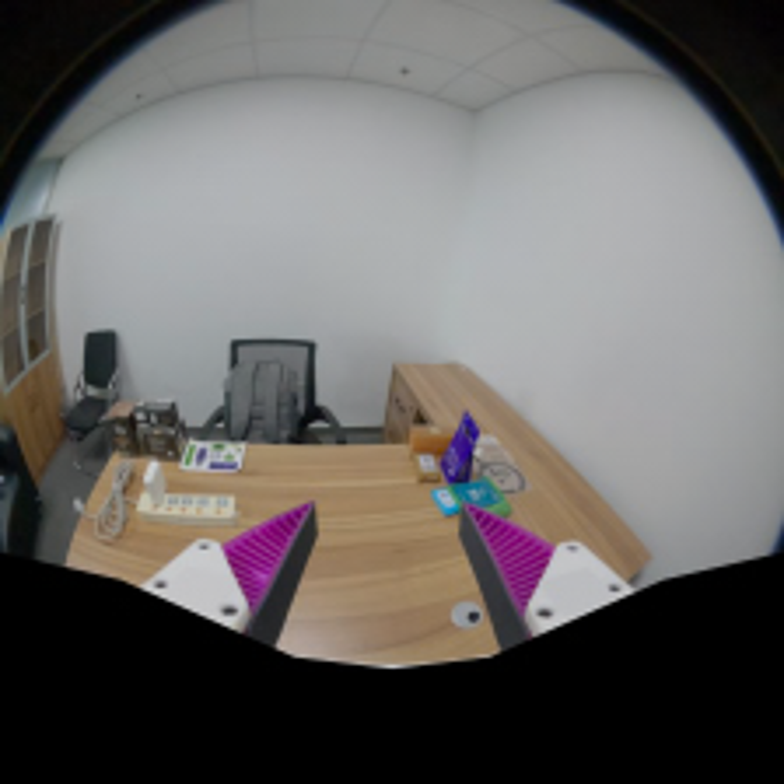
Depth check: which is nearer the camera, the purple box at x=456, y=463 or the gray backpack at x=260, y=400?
The purple box.

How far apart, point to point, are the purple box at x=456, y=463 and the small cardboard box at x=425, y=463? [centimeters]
9.1 cm.

